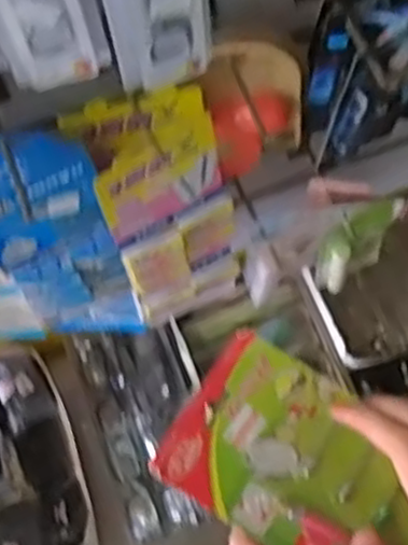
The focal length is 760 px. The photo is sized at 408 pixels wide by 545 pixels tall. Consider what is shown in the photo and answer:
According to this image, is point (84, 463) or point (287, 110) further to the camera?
point (84, 463)

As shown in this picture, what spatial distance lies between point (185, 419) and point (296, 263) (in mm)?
533

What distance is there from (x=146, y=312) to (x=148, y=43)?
331 mm

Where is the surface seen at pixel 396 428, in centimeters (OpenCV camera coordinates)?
(9.4, 7.6, 36.2)

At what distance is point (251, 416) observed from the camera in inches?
16.55

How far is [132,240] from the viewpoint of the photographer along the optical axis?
630 mm

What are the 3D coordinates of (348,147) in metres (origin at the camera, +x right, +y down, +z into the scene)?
(0.116, -0.098, 0.626)

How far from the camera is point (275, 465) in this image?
1.354 ft

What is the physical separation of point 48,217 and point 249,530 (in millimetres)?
300

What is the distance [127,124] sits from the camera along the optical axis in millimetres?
590

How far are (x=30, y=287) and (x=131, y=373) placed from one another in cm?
28.2

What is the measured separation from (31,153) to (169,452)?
0.256 meters

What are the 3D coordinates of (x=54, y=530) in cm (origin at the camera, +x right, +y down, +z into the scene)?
(-17.2, 29.5, 85.2)

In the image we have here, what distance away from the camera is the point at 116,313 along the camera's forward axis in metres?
0.783

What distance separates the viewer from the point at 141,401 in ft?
2.885

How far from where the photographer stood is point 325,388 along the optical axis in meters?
0.429

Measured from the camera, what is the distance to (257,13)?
0.639 m

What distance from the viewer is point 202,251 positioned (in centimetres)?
68.7

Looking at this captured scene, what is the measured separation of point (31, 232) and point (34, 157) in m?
0.063
